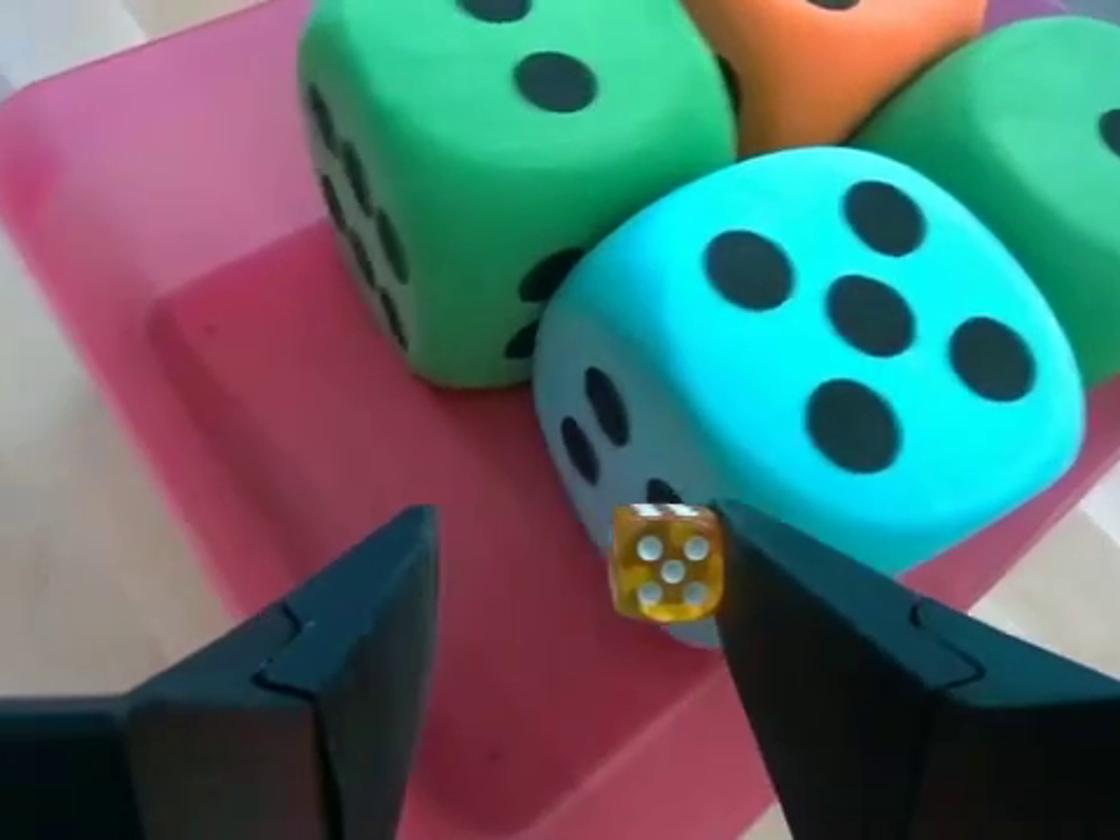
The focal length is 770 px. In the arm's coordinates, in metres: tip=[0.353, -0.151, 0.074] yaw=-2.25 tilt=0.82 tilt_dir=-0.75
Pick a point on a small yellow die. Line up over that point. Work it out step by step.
Small yellow die: at (668, 563)
Where the gripper would land: (589, 546)
Offset right in the picture: about 0.009 m
Offset up in the picture: about -0.004 m
Picture right, in the arm's axes = (cos(yaw), sin(yaw)) = (cos(-2.25), sin(-2.25)) = (-0.628, -0.778)
Picture up, in the arm's axes = (-sin(yaw), cos(yaw)) = (0.778, -0.628)
Move = offset right * picture right + offset up * picture up = 0.009 * (-0.628, -0.778) + (-0.004) * (0.778, -0.628) = (-0.009, -0.004) m
New position = tip + move = (0.353, -0.151) + (-0.009, -0.004) = (0.344, -0.155) m
Length of the move = sqrt((-0.009)^2 + (-0.004)^2) = 0.010 m
Already lined up (within 0.02 m)? 0.010 < 0.02, so yes
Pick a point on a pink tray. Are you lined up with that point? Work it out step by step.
Pink tray: at (57, 162)
Where the gripper would land: (589, 546)
Offset right in the picture: about -0.106 m
Offset up in the picture: about 0.085 m
Picture right, in the arm's axes = (cos(yaw), sin(yaw)) = (cos(-2.25), sin(-2.25)) = (-0.628, -0.778)
Picture up, in the arm's axes = (-sin(yaw), cos(yaw)) = (0.778, -0.628)
Move = offset right * picture right + offset up * picture up = -0.106 * (-0.628, -0.778) + 0.085 * (0.778, -0.628) = (0.133, 0.029) m
New position = tip + move = (0.353, -0.151) + (0.133, 0.029) = (0.486, -0.122) m
Length of the move = sqrt(0.133^2 + 0.029^2) = 0.136 m
Lined up (within 0.02 m)? 0.136 >= 0.02, so no
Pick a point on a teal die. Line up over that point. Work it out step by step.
Teal die: at (827, 327)
Where the gripper would land: (589, 546)
Offset right in the picture: about 0.044 m
Offset up in the picture: about 0.042 m
Picture right, in the arm's axes = (cos(yaw), sin(yaw)) = (cos(-2.25), sin(-2.25)) = (-0.628, -0.778)
Picture up, in the arm's axes = (-sin(yaw), cos(yaw)) = (0.778, -0.628)
Move = offset right * picture right + offset up * picture up = 0.044 * (-0.628, -0.778) + 0.042 * (0.778, -0.628) = (0.005, -0.061) m
New position = tip + move = (0.353, -0.151) + (0.005, -0.061) = (0.358, -0.212) m
Length of the move = sqrt(0.005^2 + (-0.061)^2) = 0.061 m
Already lined up (within 0.02 m)? 0.061 >= 0.02, so no
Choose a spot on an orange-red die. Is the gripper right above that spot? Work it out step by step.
Orange-red die: at (827, 57)
Where the gripper would land: (589, 546)
Offset right in the picture: about 0.058 m
Offset up in the picture: about 0.113 m
Picture right, in the arm's axes = (cos(yaw), sin(yaw)) = (cos(-2.25), sin(-2.25)) = (-0.628, -0.778)
Picture up, in the arm's axes = (-sin(yaw), cos(yaw)) = (0.778, -0.628)
Move = offset right * picture right + offset up * picture up = 0.058 * (-0.628, -0.778) + 0.113 * (0.778, -0.628) = (0.051, -0.116) m
New position = tip + move = (0.353, -0.151) + (0.051, -0.116) = (0.404, -0.267) m
Length of the move = sqrt(0.051^2 + (-0.116)^2) = 0.127 m
Lined up (within 0.02 m)? 0.127 >= 0.02, so no
